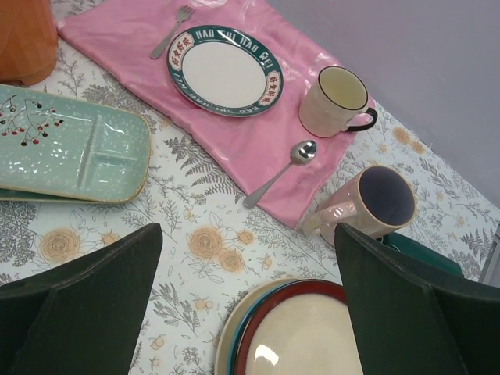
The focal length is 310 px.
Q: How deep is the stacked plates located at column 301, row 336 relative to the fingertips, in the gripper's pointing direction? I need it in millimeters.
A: 17 millimeters.
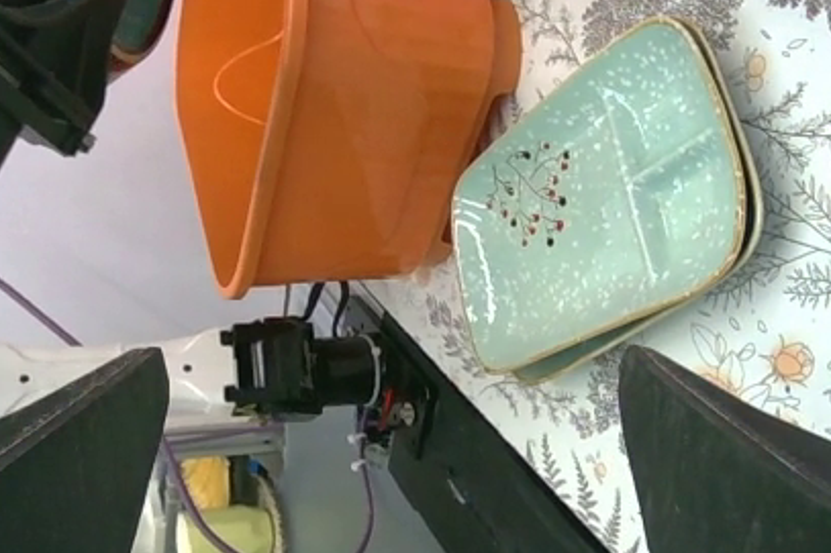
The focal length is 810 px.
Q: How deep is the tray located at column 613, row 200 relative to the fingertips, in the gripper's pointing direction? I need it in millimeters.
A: 209 millimeters.
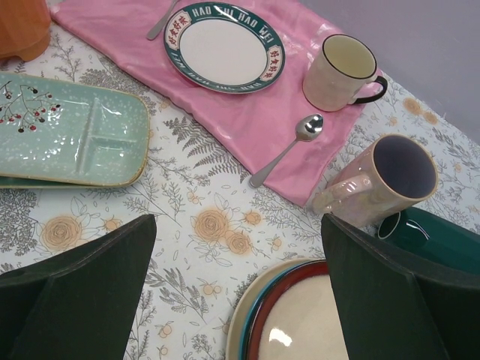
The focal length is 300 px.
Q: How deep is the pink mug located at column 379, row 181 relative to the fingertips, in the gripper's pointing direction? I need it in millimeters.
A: 125 millimeters.
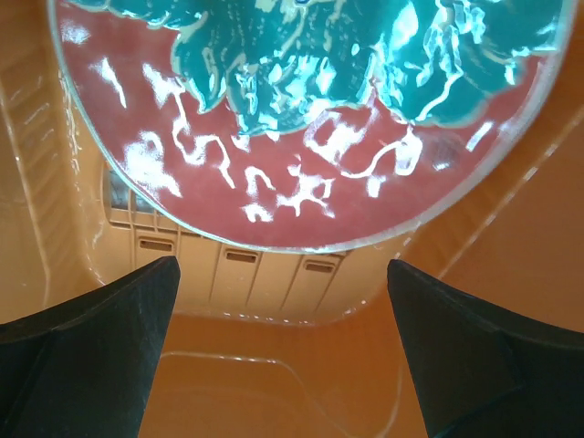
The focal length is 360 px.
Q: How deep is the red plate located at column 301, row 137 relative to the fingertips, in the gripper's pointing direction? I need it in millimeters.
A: 84 millimeters.
